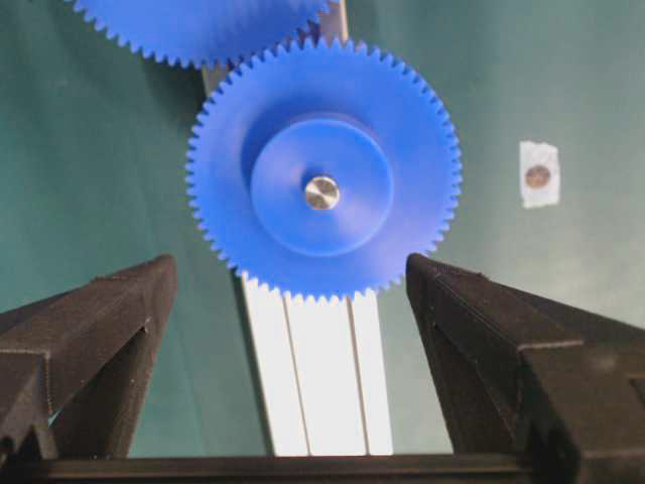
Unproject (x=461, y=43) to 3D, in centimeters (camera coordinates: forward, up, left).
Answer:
(28.0, 8.5, -6.6)

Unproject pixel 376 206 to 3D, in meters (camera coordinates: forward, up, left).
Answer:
(0.186, 0.009, -0.019)

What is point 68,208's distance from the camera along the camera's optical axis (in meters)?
0.32

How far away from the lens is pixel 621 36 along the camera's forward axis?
27.6 centimetres

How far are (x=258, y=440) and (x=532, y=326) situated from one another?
0.29m

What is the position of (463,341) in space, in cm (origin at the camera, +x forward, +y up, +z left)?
(12.1, -2.0, -2.9)

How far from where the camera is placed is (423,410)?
0.35m

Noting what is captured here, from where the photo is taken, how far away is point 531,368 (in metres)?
0.09

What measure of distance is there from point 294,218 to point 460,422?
0.08 metres

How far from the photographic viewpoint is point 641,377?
0.09 meters

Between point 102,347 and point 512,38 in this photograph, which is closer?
point 102,347

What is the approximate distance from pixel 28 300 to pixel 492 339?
11.43 inches

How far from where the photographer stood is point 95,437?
0.413 feet

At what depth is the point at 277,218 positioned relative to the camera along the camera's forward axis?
184 millimetres

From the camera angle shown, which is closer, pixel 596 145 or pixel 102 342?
pixel 102 342

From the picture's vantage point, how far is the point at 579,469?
83mm

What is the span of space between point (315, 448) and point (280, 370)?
0.179ft

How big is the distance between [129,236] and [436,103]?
0.18m

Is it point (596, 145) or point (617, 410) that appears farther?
point (596, 145)

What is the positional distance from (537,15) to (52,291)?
269 mm

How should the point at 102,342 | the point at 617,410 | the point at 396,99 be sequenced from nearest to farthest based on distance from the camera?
the point at 617,410 < the point at 102,342 < the point at 396,99

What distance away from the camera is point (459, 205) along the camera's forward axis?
30.8 cm

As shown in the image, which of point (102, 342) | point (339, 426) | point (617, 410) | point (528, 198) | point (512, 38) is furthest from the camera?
point (339, 426)
